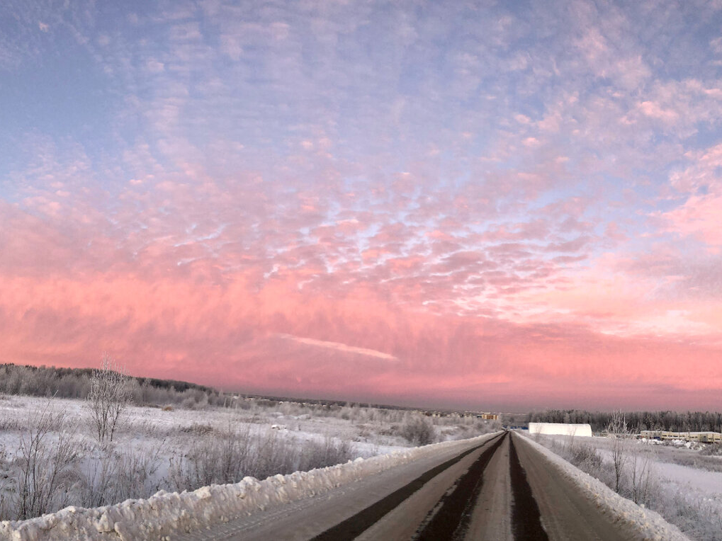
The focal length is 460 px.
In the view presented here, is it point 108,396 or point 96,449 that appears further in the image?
point 108,396

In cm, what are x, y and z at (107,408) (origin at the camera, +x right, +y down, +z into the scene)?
(-1151, 628, 2092)

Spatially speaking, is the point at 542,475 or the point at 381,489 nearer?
the point at 381,489

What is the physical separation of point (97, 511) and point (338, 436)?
3824 cm

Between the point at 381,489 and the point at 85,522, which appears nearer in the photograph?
the point at 85,522

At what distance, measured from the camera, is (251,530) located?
692cm

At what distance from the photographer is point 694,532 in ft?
41.2

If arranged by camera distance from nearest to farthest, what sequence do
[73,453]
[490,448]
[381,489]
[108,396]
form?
[381,489], [73,453], [108,396], [490,448]

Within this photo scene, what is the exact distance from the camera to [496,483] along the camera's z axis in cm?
1534

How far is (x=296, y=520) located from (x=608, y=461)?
105 ft

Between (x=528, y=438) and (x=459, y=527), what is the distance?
75582 mm

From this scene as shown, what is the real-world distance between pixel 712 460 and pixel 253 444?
5563 cm

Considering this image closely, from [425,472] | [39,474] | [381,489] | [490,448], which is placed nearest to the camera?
[39,474]

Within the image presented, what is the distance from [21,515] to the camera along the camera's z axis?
8.07 meters

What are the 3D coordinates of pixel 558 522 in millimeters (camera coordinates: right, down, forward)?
(4066, 5188, 9388)

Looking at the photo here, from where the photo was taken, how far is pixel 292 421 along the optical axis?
2633 inches

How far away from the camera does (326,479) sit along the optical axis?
11721 mm

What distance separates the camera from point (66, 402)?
55955 mm

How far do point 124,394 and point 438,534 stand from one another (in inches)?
755

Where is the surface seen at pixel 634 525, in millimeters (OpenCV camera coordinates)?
(5615, 5238, 9359)

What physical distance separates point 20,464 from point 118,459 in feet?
11.0

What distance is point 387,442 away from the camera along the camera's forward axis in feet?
141

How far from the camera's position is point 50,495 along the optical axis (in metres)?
8.42
